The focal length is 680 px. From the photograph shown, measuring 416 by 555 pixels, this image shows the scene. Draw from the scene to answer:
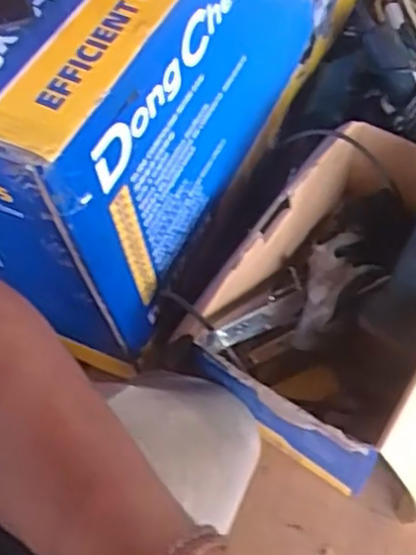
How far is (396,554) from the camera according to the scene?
0.751 m

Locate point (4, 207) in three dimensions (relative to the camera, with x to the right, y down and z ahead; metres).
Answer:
(-0.163, -0.058, 0.565)

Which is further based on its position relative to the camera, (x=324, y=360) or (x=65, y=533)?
(x=324, y=360)

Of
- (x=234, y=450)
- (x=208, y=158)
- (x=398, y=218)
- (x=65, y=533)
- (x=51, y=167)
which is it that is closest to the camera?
(x=65, y=533)

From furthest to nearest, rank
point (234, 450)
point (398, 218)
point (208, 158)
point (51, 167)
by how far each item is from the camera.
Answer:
point (398, 218), point (208, 158), point (234, 450), point (51, 167)

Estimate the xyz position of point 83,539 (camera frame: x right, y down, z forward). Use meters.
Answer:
(-0.052, 0.109, 0.314)

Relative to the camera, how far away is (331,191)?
834mm

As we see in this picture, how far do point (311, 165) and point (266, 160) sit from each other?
174mm

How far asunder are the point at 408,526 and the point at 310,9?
671 millimetres

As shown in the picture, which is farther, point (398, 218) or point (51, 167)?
point (398, 218)

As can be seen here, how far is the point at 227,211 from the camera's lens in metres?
0.895

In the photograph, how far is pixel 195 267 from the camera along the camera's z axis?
85.6cm

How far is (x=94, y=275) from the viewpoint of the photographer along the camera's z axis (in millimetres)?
624

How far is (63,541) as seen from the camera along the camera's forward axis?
12.65 inches

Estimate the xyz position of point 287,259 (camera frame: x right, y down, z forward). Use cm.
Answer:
(9.6, -2.2, 82.6)

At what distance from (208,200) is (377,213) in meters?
0.239

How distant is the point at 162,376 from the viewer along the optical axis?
0.742 m

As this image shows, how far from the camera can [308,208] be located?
812 mm

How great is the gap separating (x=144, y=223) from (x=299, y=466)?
0.335 metres

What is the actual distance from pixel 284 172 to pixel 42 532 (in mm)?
687

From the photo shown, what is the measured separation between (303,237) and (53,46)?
41.8cm

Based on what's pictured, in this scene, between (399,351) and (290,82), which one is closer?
(399,351)

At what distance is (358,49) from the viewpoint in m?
0.972
